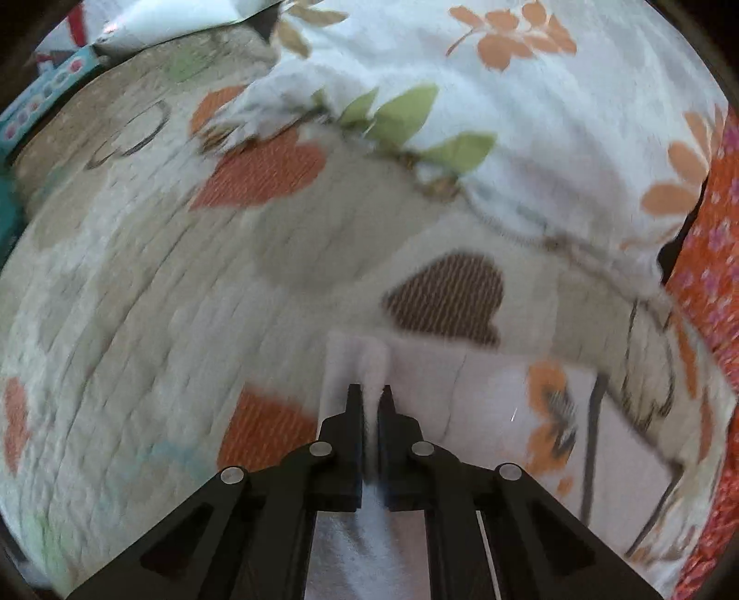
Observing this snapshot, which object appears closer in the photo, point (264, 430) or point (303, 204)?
point (264, 430)

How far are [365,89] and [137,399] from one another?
247 millimetres

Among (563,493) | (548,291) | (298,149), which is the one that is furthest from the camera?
(298,149)

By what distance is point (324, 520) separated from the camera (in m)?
0.108

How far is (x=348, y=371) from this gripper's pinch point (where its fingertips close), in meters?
0.015

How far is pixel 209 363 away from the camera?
0.431 feet

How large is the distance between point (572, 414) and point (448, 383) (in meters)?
0.086

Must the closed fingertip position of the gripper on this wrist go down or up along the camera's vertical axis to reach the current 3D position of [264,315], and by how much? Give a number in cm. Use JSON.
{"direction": "up", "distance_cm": 3.7}

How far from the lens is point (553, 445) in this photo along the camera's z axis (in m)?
0.123

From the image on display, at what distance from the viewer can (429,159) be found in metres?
0.166

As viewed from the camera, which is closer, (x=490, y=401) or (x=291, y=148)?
(x=490, y=401)

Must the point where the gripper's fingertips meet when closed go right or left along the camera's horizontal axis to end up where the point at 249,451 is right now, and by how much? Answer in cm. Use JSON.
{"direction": "left", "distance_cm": 5.8}

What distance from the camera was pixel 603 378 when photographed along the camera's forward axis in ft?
0.442

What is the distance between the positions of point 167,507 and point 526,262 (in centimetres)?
26.0

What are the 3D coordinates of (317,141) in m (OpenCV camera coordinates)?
(-0.036, -0.131, 0.180)

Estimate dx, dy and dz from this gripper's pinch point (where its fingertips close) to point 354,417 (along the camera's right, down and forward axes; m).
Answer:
(-0.005, 0.000, -0.030)

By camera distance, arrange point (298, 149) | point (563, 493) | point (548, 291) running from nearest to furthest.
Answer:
point (563, 493), point (548, 291), point (298, 149)

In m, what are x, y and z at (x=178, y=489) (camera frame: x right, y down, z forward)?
(-0.099, 0.091, 0.106)

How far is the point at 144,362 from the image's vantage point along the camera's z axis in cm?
12.6

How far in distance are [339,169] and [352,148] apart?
24 mm

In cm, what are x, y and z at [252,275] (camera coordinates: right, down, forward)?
(-6.2, -2.3, 14.7)

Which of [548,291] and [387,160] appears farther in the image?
[387,160]

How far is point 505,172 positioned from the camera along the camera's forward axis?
15.1cm

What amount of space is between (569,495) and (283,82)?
0.345 meters

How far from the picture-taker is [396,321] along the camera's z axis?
5.75 inches

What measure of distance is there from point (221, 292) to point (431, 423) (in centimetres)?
13.0

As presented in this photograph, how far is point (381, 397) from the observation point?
11.6 centimetres
